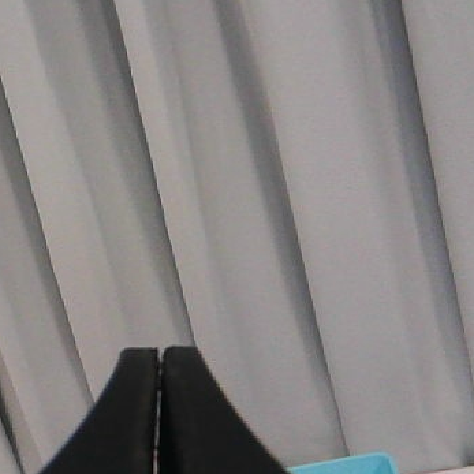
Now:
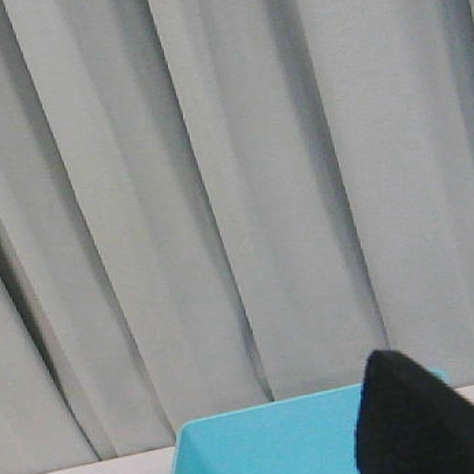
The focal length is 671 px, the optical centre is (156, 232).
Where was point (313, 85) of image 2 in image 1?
[280, 178]
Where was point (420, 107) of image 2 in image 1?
[375, 205]
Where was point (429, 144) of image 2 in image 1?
[383, 239]
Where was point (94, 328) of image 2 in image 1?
[57, 395]
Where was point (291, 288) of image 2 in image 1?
[251, 367]
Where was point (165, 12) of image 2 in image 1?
[150, 102]
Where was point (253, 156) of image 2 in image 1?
[222, 238]
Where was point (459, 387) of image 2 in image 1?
out of view
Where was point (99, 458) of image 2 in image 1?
out of view
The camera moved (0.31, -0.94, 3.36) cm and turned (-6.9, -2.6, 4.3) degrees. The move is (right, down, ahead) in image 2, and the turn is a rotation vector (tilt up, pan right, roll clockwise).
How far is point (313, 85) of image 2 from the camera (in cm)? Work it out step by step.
Same point in image 1: (280, 178)
Lens distortion: small
Corrected for the turn = (280, 178) rotated by (6.9, 2.6, -4.3) degrees = (307, 84)
Disparity in x = 307 − 313 = -6 px, too small to triangulate
Depth ≈ 60.2 cm
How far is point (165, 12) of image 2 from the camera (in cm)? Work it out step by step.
Same point in image 1: (150, 102)
Lens distortion: small
Corrected for the turn = (150, 102) rotated by (6.9, 2.6, -4.3) degrees = (168, 15)
Disparity in x = 168 − 165 = 3 px, too small to triangulate
Depth ≈ 57.5 cm
